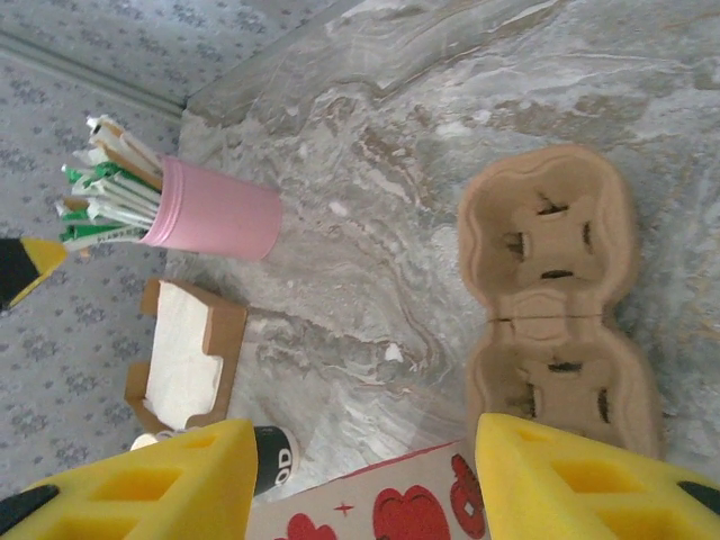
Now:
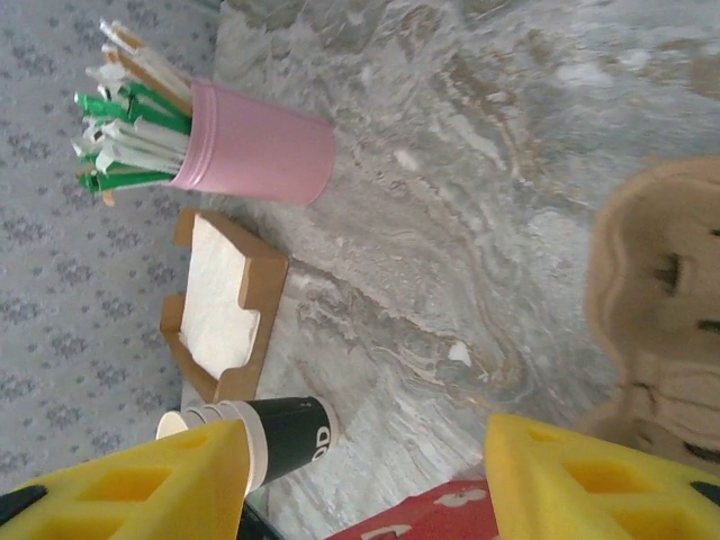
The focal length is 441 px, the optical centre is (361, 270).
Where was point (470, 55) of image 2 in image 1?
[378, 126]
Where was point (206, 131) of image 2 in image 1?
[174, 195]
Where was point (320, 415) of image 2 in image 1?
[280, 439]
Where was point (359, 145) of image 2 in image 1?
[301, 204]
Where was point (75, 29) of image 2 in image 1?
[56, 135]
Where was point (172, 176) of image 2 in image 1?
[145, 231]
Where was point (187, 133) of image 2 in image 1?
[158, 195]
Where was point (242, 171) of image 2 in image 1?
[204, 227]
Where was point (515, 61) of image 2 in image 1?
[408, 126]
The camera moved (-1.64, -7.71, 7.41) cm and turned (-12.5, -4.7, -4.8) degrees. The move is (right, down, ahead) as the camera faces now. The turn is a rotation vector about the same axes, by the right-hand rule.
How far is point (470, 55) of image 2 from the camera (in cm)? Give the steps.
Same point in image 1: (378, 126)
Lens distortion: small
Without the rotation = (378, 126) rotated by (12.5, 4.7, 4.8) degrees = (436, 12)
Disparity in y = 12 - 55 = -43 px
Pixels from centre = 12 - 270 = -258 px
Depth = (focal length * move down - pixels from centre * move ahead) / disparity = (441 * (-7.71) - (-258) * 7.41) / (-43) = (-3400.11 - (-1911.78)) / (-43) = -1488.33 / (-43) = 34.6 cm
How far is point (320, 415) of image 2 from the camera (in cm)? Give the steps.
Same point in image 1: (280, 439)
Lens distortion: small
Without the rotation = (280, 439) rotated by (12.5, 4.7, 4.8) degrees = (311, 329)
Disparity in y = 329 - 415 = -86 px
Pixels from centre = 329 - 270 = 59 px
Depth = (focal length * move down - pixels from centre * move ahead) / disparity = (441 * (-7.71) - 59 * 7.41) / (-86) = (-3400.11 - 437.19) / (-86) = -3837.3 / (-86) = 44.6 cm
